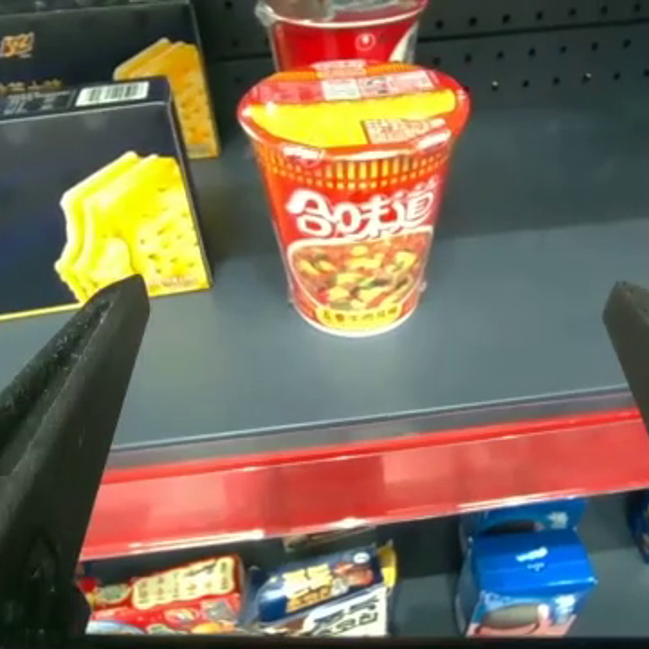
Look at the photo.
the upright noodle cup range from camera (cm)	22.9
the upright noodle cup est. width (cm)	7.5
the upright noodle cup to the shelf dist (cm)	11.9
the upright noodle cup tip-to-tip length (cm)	12.2
